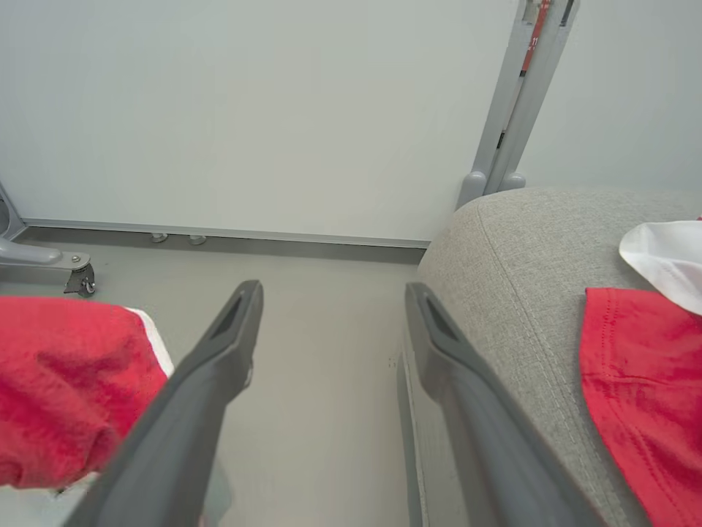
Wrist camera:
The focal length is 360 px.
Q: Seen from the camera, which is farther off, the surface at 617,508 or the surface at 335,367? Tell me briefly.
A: The surface at 335,367, by depth.
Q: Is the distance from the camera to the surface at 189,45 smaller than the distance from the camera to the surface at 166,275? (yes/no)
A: yes
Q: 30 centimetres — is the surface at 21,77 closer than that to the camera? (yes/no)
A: no
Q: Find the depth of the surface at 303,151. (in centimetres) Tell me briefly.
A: 66.8 centimetres, roughly.
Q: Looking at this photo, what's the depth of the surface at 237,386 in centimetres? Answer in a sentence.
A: That's 8.4 centimetres.
